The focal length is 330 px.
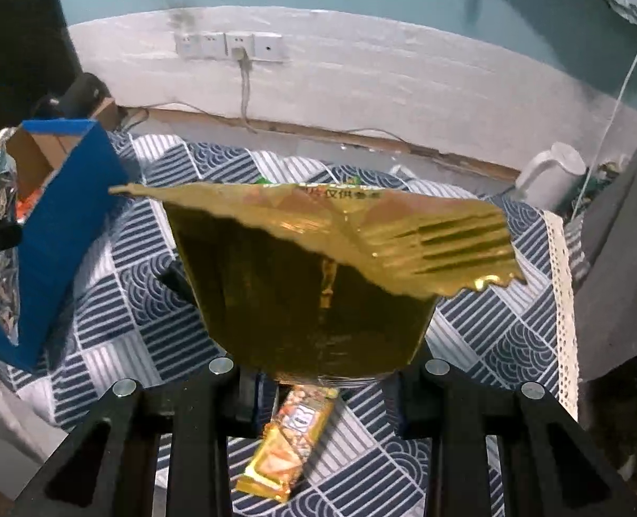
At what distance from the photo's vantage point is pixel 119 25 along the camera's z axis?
26.72 inches

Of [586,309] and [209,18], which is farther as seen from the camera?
[209,18]

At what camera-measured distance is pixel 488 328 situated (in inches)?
13.12

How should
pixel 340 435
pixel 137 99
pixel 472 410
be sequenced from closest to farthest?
pixel 472 410 < pixel 340 435 < pixel 137 99

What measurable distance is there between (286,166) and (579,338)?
44.0 cm

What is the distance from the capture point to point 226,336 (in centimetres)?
8.0

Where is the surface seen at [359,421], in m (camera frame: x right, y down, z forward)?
(0.038, 0.160, 0.289)

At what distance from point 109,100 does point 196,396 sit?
129.0 cm

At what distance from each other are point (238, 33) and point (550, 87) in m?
0.853

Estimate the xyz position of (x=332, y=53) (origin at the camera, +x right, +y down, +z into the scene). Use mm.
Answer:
(33, -520, 711)

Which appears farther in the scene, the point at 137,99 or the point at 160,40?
the point at 137,99

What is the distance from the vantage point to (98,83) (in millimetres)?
870

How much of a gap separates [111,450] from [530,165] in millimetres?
911

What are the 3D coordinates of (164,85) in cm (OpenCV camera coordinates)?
(-52.4, -56.5, 88.8)

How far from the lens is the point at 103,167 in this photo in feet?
1.136

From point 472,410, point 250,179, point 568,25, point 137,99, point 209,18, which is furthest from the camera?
point 137,99

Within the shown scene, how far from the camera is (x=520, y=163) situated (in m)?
0.857

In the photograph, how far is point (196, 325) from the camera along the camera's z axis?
1.067ft

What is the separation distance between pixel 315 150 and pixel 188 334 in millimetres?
757

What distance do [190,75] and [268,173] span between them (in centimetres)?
72.2

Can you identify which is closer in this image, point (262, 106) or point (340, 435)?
point (340, 435)

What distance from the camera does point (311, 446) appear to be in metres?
0.242

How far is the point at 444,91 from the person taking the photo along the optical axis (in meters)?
0.730
